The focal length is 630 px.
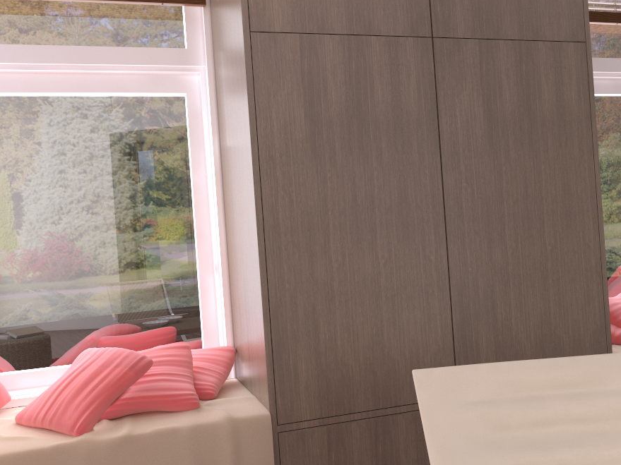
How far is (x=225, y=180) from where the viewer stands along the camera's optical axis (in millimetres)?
2592

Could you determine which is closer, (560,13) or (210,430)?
(210,430)

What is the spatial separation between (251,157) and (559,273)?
1280 mm

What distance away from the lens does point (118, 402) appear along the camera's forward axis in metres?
2.07

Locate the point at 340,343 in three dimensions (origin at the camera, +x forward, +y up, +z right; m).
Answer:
(2.15, -0.38, 0.10)

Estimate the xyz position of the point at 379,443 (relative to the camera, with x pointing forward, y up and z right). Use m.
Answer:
(2.19, -0.74, 0.24)

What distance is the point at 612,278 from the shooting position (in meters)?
3.39

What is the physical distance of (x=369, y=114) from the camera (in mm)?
2216

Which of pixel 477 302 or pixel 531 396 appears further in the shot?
pixel 477 302

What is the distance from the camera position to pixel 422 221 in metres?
2.26

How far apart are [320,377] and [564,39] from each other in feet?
5.30

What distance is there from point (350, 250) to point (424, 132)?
0.52 m

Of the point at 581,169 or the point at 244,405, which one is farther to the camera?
the point at 581,169

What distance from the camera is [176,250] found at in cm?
271

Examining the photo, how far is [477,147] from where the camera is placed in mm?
2342

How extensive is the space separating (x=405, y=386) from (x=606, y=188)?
6.23 ft

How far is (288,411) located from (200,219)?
999 mm

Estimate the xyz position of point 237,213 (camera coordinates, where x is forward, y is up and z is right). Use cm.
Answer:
(239, 7, -28)

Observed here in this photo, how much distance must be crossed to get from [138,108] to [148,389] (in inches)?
48.0

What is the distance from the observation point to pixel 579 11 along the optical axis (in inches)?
98.5

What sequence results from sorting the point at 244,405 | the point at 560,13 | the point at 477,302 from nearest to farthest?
the point at 244,405
the point at 477,302
the point at 560,13

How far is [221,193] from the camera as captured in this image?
2.65 m

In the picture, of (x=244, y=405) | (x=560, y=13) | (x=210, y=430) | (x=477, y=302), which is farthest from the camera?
(x=560, y=13)
